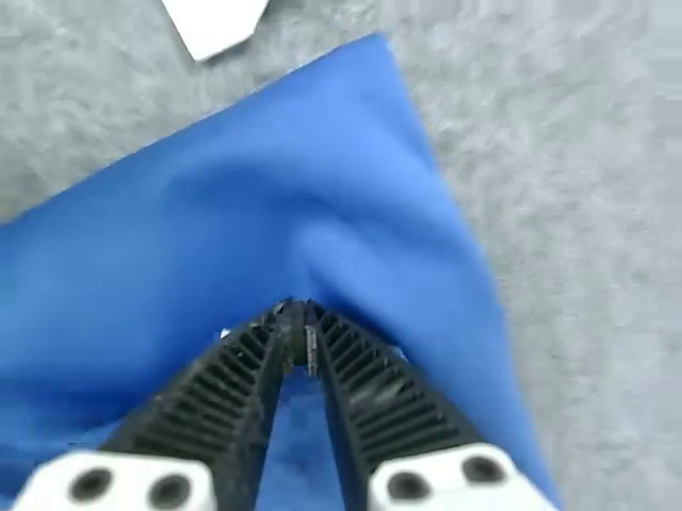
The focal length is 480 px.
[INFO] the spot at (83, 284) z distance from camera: 139mm.
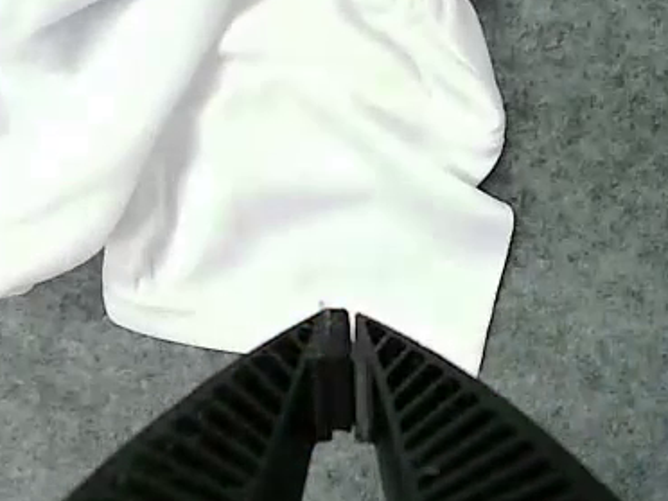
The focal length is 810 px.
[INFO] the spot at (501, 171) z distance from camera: 229mm.
